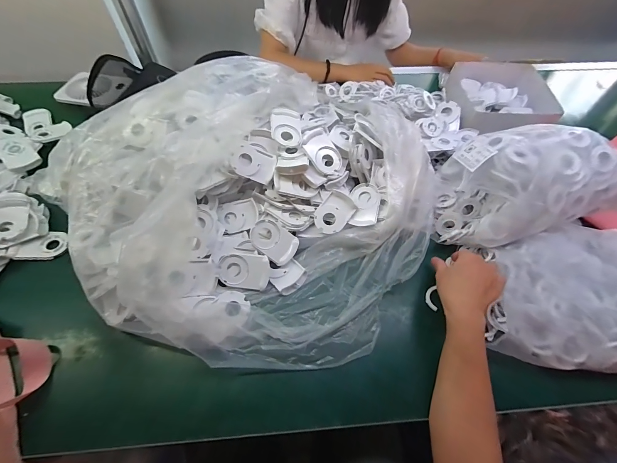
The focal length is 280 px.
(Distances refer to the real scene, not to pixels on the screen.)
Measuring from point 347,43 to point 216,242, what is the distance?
88.1cm

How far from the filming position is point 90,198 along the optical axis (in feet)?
1.466

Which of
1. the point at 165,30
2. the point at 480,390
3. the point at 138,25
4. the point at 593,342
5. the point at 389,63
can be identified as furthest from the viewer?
the point at 165,30

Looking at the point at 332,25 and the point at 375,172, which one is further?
the point at 332,25

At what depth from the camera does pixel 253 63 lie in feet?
2.100

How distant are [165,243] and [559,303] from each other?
1.998 ft

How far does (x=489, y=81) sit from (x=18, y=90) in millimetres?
1268

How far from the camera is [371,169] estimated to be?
550 millimetres

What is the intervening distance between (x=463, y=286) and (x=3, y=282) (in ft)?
2.415

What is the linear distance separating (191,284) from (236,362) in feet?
0.452

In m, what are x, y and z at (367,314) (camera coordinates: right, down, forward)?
(0.096, 0.135, 0.449)

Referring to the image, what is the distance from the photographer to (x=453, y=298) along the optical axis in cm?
39.8

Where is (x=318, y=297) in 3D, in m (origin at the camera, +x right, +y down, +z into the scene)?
(0.016, 0.111, 0.462)

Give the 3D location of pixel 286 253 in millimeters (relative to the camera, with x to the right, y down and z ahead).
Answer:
(-39, 39, 486)

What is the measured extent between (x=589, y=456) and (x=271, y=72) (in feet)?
3.525

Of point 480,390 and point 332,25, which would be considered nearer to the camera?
point 480,390

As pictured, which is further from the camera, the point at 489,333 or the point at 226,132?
the point at 226,132

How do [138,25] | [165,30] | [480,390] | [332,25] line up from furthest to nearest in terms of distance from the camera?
[165,30] → [332,25] → [138,25] → [480,390]

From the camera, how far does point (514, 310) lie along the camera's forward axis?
1.395 feet

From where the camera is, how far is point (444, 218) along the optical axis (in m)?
0.529

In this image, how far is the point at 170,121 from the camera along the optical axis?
493 millimetres

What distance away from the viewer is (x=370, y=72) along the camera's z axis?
81.3 centimetres

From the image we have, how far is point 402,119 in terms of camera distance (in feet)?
1.795
